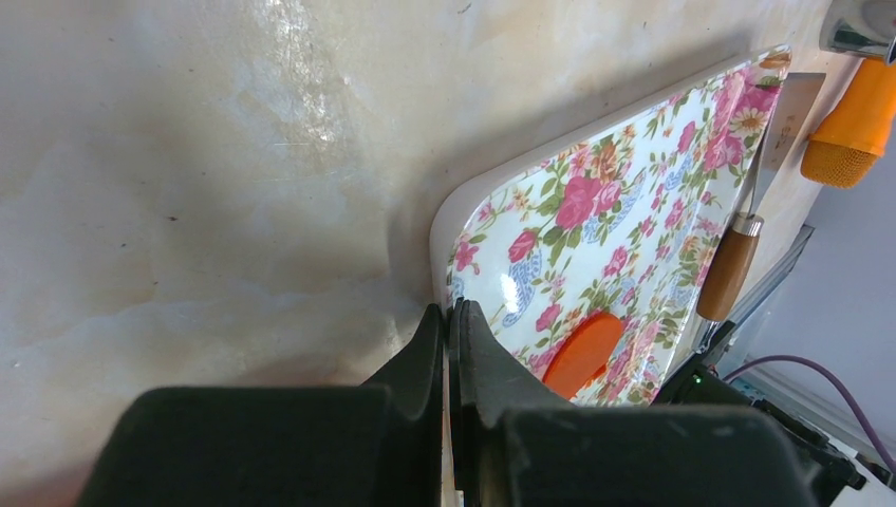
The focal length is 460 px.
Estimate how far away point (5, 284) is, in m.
0.077
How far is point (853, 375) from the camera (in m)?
0.669
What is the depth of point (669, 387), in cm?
48.7
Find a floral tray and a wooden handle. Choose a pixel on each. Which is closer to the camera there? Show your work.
Floral tray: pixel (577, 235), depth: about 19.1 cm
Wooden handle: pixel (732, 259), depth: about 34.5 cm
Depths: 19.1 < 34.5
Answer: floral tray
